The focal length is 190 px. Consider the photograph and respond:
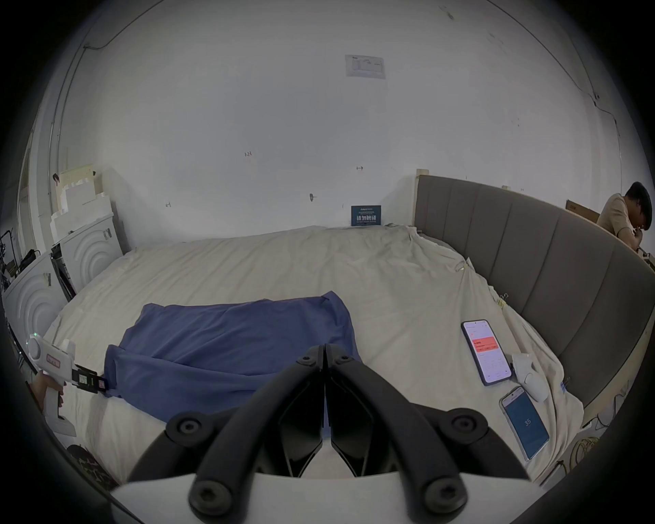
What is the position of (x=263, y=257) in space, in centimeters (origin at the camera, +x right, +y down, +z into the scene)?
(-25.4, -2.1, 74.0)

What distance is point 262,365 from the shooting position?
319 millimetres

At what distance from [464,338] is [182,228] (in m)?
1.512

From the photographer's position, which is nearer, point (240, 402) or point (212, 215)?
point (240, 402)

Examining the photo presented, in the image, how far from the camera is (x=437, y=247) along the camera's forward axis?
67.2cm

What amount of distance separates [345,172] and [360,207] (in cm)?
21.9

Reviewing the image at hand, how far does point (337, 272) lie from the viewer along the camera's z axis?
608mm

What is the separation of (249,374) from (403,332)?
31.9cm

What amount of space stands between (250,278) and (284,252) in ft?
0.685

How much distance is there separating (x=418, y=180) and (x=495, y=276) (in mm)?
691

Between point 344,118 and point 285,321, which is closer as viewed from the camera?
point 285,321

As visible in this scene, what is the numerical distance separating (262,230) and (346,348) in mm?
937

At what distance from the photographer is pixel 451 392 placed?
9.33 inches

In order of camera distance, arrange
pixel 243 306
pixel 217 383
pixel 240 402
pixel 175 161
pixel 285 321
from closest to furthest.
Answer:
pixel 240 402
pixel 217 383
pixel 285 321
pixel 243 306
pixel 175 161

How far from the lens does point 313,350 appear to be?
0.100 meters

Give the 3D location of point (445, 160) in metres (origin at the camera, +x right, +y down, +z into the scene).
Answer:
(0.719, -0.626, 0.940)

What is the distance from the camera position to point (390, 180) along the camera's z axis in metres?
1.003

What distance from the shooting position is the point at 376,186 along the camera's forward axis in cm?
101.7

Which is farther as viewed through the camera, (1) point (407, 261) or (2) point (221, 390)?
(1) point (407, 261)

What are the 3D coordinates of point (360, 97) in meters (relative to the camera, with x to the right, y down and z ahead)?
(0.178, -0.891, 0.784)

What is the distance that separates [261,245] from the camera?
86.1 cm

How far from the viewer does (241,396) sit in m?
0.258

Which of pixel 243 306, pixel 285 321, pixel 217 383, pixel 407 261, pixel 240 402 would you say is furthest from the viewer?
pixel 407 261
